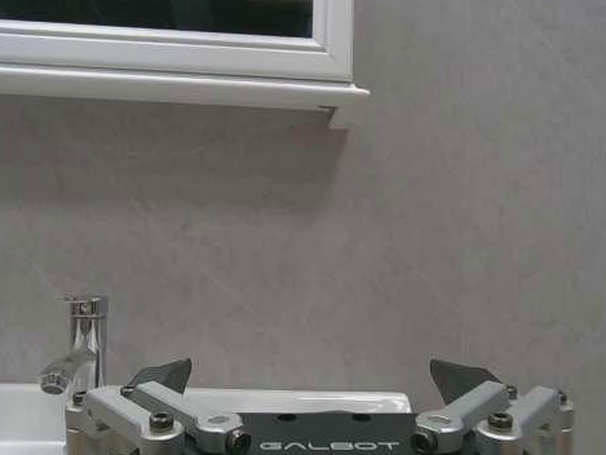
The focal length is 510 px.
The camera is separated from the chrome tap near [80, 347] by 0.56 meters.
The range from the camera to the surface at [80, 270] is 0.66 meters.
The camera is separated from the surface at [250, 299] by 0.68 meters.
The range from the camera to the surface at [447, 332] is 0.70 meters.
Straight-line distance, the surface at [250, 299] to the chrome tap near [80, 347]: 0.22 meters.
